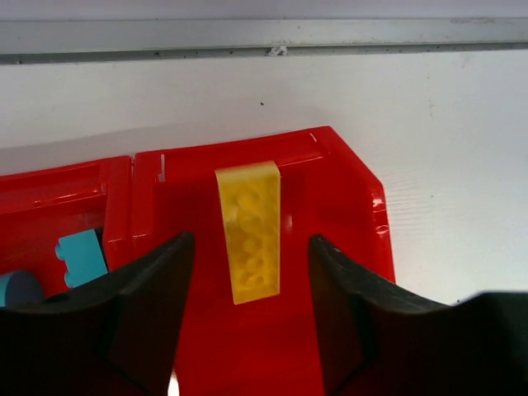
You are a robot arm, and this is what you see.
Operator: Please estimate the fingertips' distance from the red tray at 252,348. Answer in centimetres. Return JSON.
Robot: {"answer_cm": 10.7}
